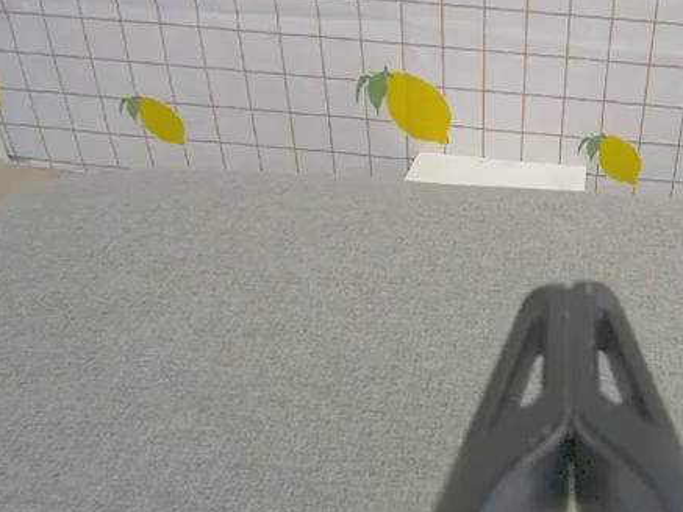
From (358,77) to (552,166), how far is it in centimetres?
26.2

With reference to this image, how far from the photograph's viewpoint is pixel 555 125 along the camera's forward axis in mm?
917

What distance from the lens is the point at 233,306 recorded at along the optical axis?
1.212 ft

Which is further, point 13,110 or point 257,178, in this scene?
point 13,110

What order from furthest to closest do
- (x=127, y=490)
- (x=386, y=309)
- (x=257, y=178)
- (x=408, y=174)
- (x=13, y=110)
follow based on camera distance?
(x=13, y=110) → (x=408, y=174) → (x=257, y=178) → (x=386, y=309) → (x=127, y=490)

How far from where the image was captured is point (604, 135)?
2.966 ft

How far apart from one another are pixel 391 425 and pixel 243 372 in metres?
0.070

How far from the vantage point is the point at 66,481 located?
0.963 feet

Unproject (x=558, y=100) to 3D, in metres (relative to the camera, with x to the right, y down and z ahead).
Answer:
(0.257, -0.191, 0.899)

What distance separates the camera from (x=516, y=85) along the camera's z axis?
0.907m

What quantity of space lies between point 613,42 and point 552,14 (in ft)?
0.255

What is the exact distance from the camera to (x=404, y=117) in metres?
0.976

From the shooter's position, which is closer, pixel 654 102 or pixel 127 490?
pixel 127 490

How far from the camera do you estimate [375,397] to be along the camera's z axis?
0.303 meters

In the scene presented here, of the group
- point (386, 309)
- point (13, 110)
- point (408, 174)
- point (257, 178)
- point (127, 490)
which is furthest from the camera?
point (13, 110)

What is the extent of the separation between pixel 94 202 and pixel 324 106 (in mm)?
543

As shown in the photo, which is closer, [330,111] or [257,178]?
[257,178]

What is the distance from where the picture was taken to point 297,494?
270 mm

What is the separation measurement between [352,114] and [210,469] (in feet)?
2.480

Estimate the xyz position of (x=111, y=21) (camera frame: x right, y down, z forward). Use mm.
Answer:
(-270, -287, 1023)

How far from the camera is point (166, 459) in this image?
0.294 m

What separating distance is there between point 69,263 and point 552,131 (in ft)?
2.124

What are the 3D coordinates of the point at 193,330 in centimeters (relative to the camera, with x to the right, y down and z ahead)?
(-6.2, 3.2, 35.9)
